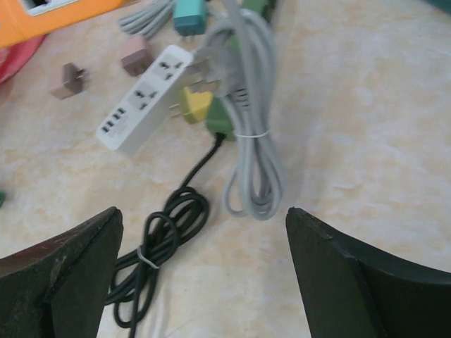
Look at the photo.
Input: left or right of the jaws: the orange power strip located at x=22, y=22
Output: left
Input: Teleop check — nudging the hand 30mm forward, would it still be short of the orange power strip located at x=22, y=22? Reply YES or NO.
Output: YES
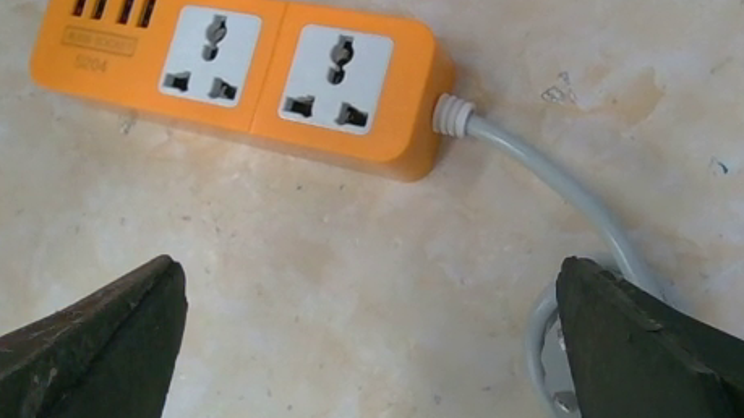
Input: left or right of the jaws: the yellow adapter located at x=305, y=80
Output: left
Input: Teleop check — nudging the hand 70mm forward, would it still be short of the yellow adapter located at x=305, y=80? Reply YES or NO.
Output: YES
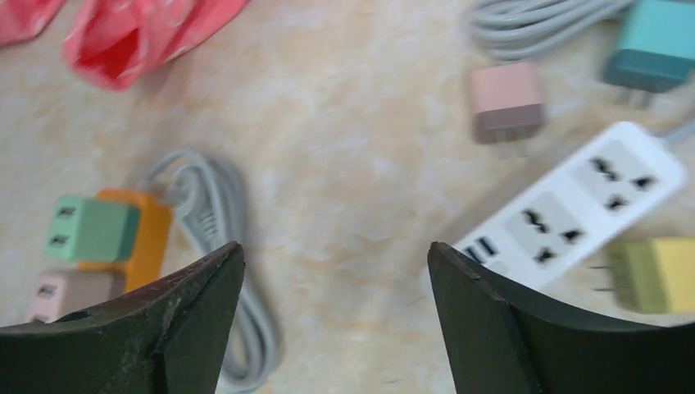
Input: left or right of the jaws: the teal plug located at x=650, y=65
Output: right
Input: Teleop check — nudging the hand 60mm forward, would it still be short of the teal plug located at x=650, y=65? Reply YES or NO.
Output: YES
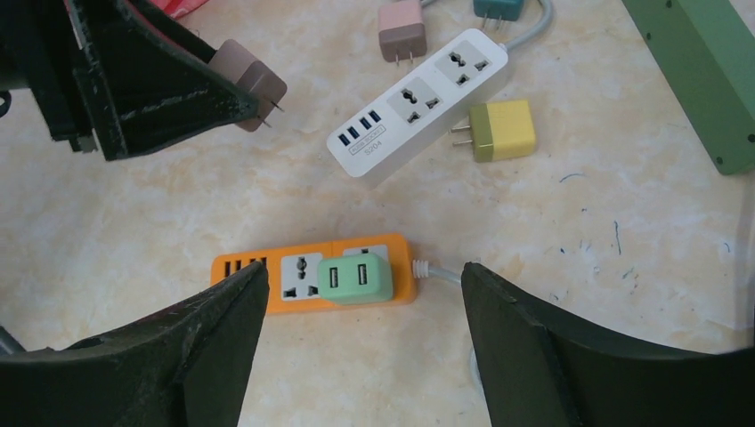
Input: left or right of the jaws: the yellow plug located at x=501, y=128
Output: right
Input: Teleop check — nudging the hand 200mm forward, would it still be short of the yellow plug located at x=501, y=128? Reply YES or NO.
Output: NO
